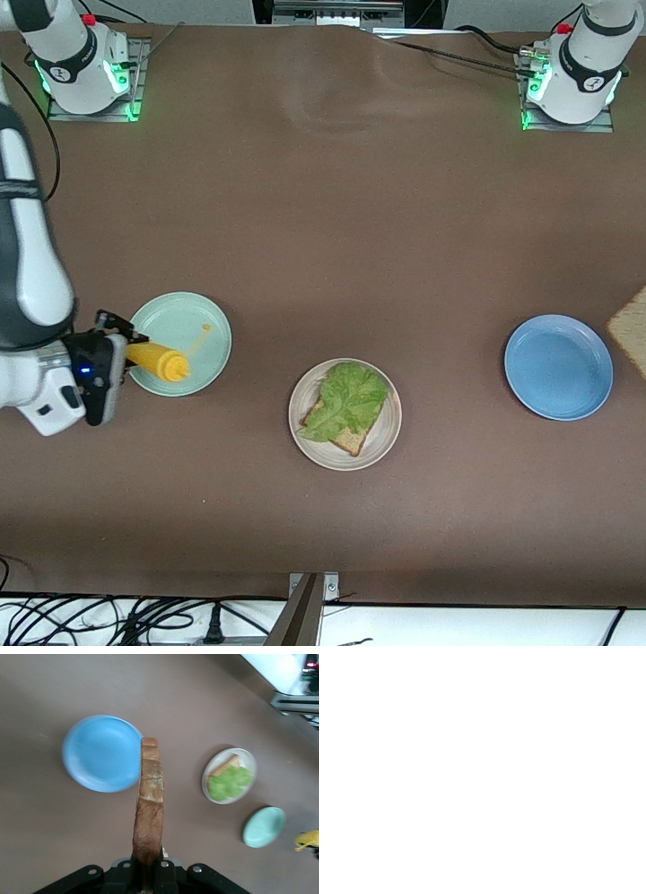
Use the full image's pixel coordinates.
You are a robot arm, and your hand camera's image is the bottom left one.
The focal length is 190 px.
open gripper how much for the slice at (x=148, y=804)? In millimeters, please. 18 mm
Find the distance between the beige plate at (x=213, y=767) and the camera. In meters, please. 0.629 m
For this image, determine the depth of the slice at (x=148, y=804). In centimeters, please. 13.1 cm
